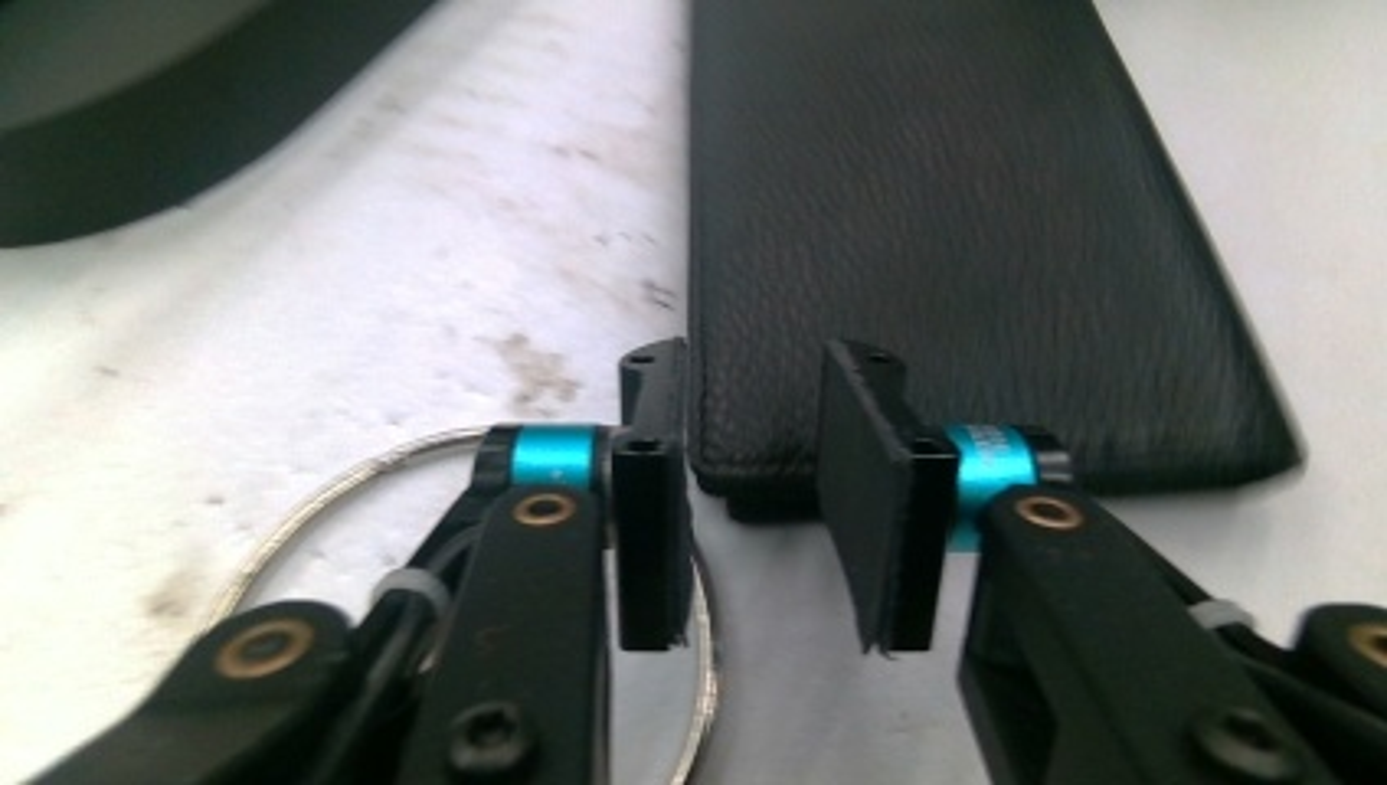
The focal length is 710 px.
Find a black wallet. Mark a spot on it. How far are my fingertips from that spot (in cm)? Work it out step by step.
Where the fingertips would meet: at (754, 439), depth ≈ 11.4 cm
Black wallet: at (947, 220), depth ≈ 13.6 cm
Forward = object depth − fingertip depth = 13.6 − 11.4 = 2.2 cm
Right of the fingertips ≈ 3.9 cm
Down from the fingertips ≈ -4.0 cm
Total distance = √(forward² + right² + down²) = √(2.2² + 3.9² + (-4.0)²) = 6.0 cm
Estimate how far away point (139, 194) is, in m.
0.169
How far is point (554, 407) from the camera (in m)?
0.140
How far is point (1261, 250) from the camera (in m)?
0.146
